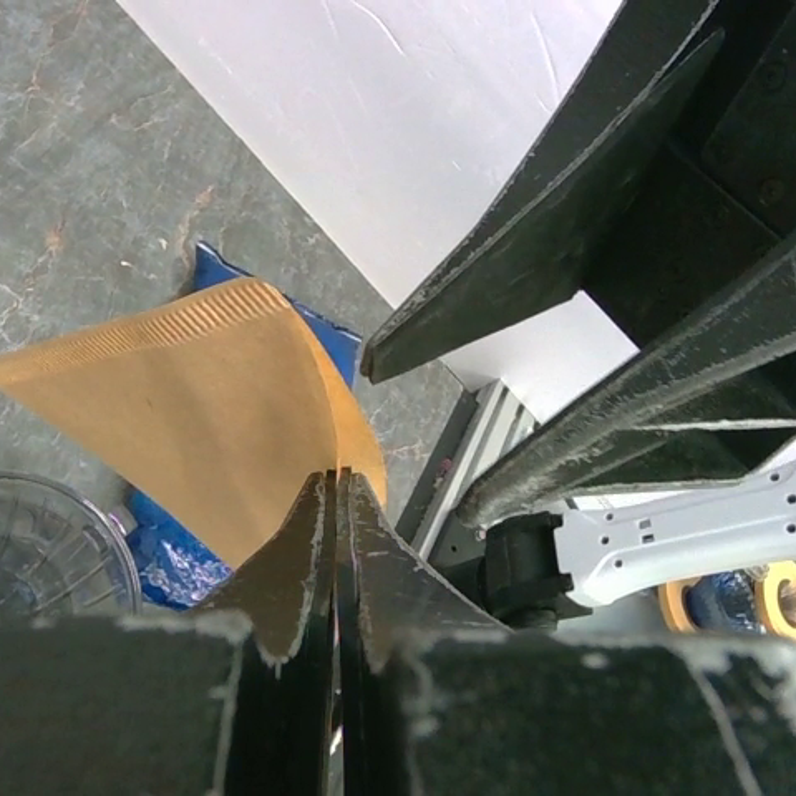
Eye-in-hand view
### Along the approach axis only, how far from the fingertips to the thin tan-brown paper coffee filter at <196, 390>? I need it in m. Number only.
0.03

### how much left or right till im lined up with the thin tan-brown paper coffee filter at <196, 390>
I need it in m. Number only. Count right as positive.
-0.03

